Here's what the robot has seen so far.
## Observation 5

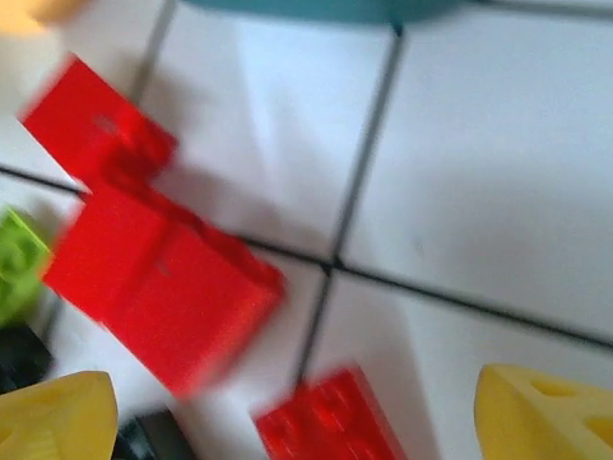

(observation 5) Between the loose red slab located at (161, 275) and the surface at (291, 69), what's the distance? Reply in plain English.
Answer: Somewhere around 3.6 inches.
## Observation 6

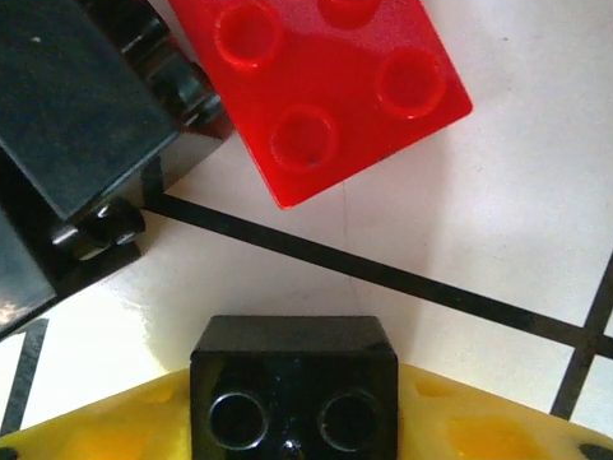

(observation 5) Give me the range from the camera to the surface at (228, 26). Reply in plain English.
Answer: Approximately 7.7 inches.
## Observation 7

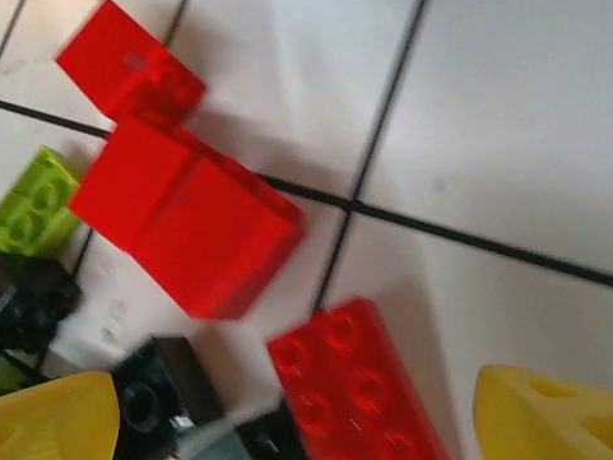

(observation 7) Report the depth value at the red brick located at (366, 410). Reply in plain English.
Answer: Estimated at 5.2 inches.
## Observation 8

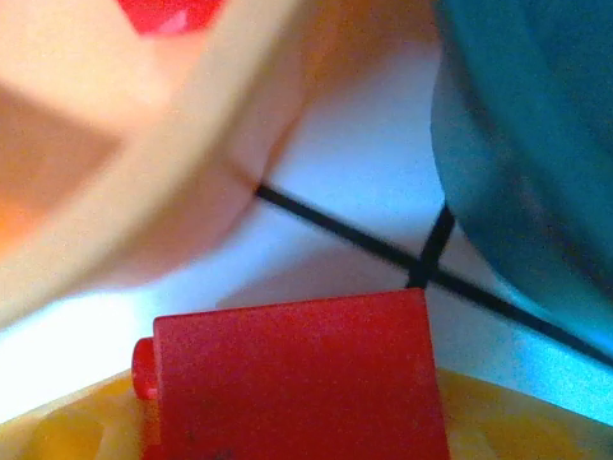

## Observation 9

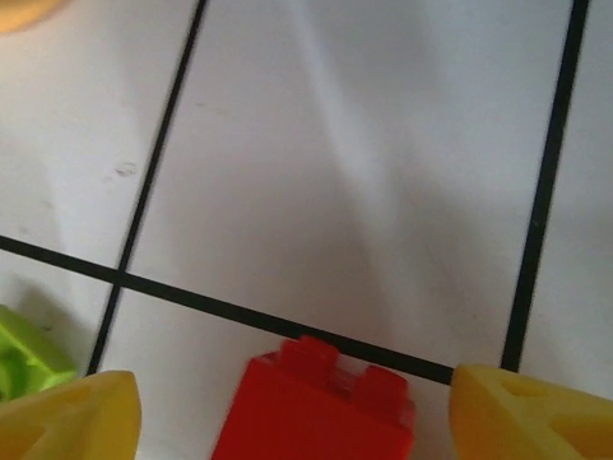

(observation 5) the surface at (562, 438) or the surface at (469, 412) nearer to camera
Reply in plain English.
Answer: The surface at (562, 438), by the look of it.
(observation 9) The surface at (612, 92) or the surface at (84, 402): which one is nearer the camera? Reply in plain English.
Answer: the surface at (84, 402)
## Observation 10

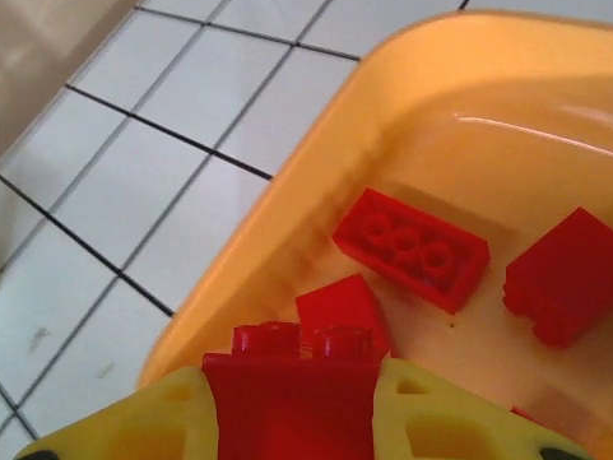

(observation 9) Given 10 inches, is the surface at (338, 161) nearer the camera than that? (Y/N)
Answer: Y
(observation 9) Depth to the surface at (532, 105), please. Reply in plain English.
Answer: Roughly 4.7 inches from the viewpoint.
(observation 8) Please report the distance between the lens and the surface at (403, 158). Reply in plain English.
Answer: Looks like 4.2 inches.
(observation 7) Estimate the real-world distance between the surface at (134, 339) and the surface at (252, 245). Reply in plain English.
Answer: They're about 2.8 inches apart.
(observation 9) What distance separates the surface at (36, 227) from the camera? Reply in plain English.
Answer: 5.7 inches.
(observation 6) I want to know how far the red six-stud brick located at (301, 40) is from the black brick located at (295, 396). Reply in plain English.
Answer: I'd say 2.0 inches.
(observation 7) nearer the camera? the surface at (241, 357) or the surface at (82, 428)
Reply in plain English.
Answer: The surface at (82, 428) is nearer the lens.
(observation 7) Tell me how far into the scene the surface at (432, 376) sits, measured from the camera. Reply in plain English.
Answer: Roughly 5.8 inches from the viewpoint.
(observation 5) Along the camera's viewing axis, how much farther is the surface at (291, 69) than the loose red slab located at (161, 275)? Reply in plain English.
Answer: That's about 1.5 inches.
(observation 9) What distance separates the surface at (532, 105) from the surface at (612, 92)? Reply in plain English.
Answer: I get 0.7 inches.
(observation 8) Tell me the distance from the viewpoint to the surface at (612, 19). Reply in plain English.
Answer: Roughly 4.2 inches from the viewpoint.
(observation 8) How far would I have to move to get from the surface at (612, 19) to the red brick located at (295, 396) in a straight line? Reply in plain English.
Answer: ~4.0 inches
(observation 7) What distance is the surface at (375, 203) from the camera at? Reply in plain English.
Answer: Depth: 6.4 inches.
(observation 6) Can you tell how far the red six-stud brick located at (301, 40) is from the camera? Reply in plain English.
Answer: It's roughly 2.7 inches from the lens.
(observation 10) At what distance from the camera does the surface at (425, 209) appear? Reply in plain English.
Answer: 10.1 inches.
